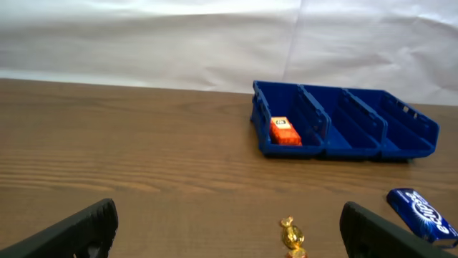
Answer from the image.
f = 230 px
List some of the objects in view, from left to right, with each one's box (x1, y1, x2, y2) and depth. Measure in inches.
- blue plastic bin: [251, 81, 329, 156]; 19.3 in
- small red box: [270, 117, 302, 146]; 15.2 in
- gold wrapped candy: [281, 216, 307, 258]; 10.5 in
- blue plastic bin: [349, 89, 439, 158]; 16.8 in

